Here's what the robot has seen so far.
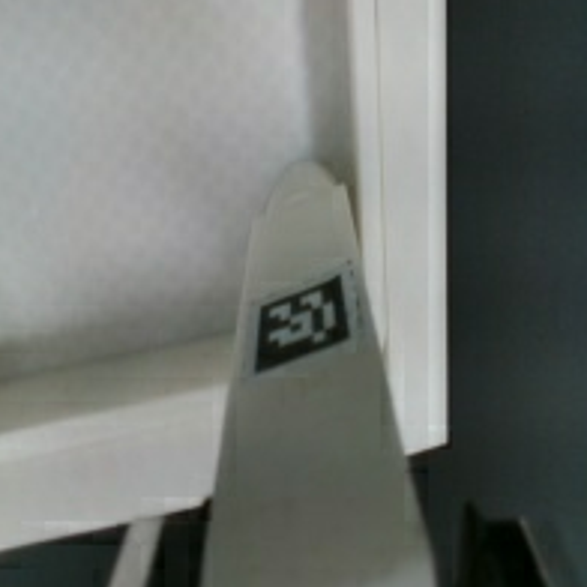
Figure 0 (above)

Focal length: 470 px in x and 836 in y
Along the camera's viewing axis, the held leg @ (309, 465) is 0.08 m out.
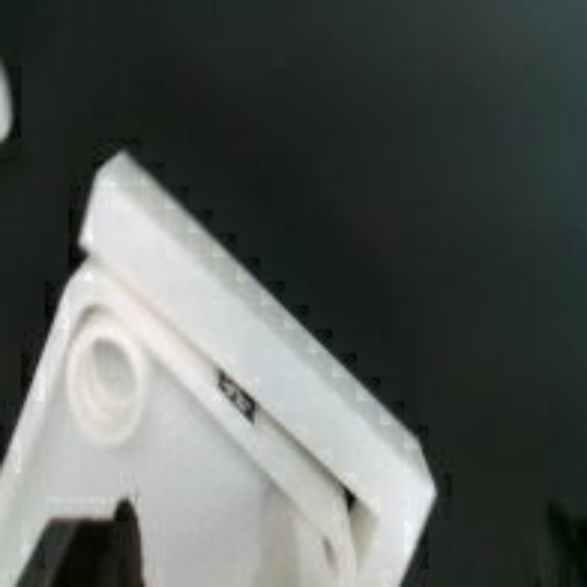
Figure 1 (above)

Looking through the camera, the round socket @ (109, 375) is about 0.23 m away.
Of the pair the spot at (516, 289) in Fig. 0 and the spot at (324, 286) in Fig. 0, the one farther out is the spot at (516, 289) in Fig. 0.
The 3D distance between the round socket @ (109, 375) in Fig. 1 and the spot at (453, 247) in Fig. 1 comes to 0.17 m.
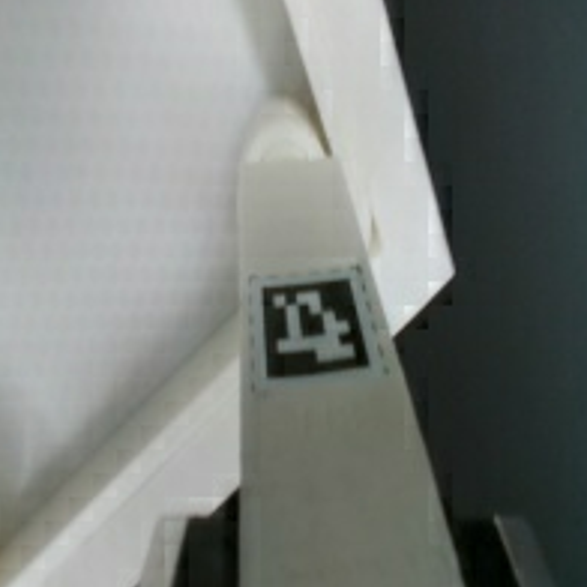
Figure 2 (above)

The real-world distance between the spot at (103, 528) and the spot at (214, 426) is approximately 0.05 m.
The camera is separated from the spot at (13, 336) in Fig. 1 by 0.23 m.
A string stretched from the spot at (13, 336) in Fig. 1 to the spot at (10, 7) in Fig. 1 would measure 0.09 m.
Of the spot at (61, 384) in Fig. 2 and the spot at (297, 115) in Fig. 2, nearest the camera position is the spot at (297, 115) in Fig. 2.
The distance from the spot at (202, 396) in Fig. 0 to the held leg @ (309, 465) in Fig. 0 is 0.10 m.
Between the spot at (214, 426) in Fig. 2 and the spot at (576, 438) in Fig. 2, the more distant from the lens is the spot at (576, 438) in Fig. 2.
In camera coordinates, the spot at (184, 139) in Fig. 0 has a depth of 0.18 m.
